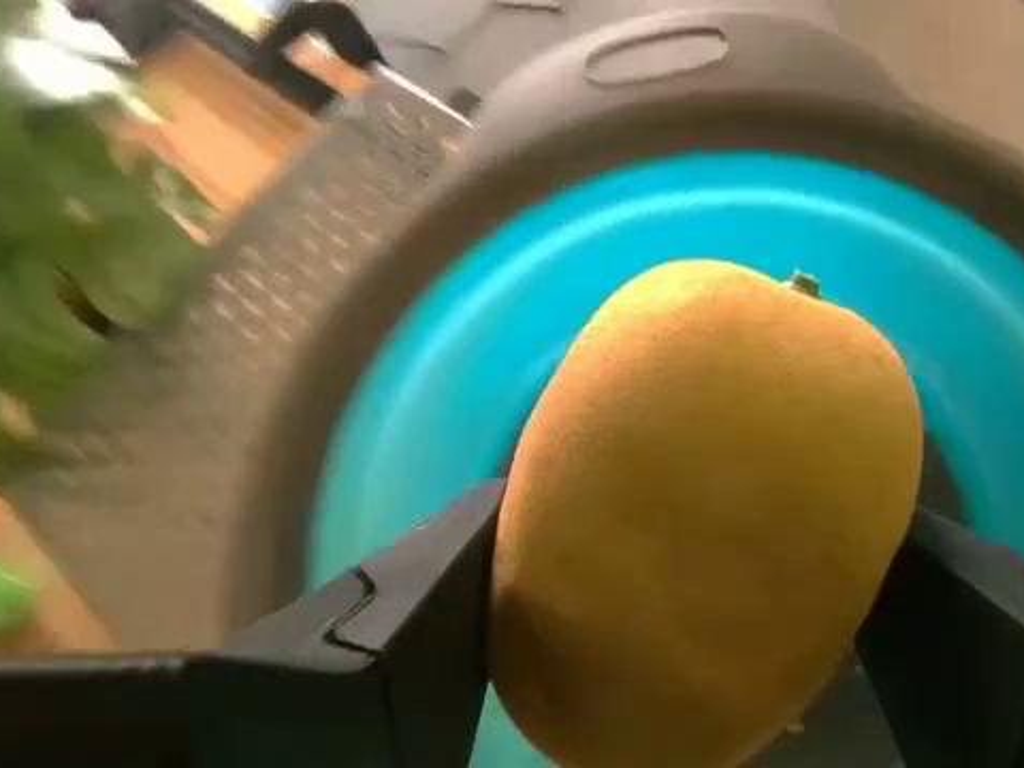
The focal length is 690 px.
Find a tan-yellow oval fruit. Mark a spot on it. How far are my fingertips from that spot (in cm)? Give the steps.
Where the fingertips would meet: pixel (681, 502), depth ≈ 10.9 cm
Tan-yellow oval fruit: pixel (707, 513), depth ≈ 7.3 cm
Forward = object depth - fingertip depth = 7.3 - 10.9 = -3.6 cm
Right of the fingertips ≈ -0.1 cm
Down from the fingertips ≈ -0.5 cm
Straight-line distance = √(forward² + right² + down²) = √((-3.6)² + (-0.1)² + (-0.5)²) = 3.6 cm
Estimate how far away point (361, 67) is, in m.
0.478
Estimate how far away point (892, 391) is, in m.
0.076
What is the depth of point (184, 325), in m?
0.256
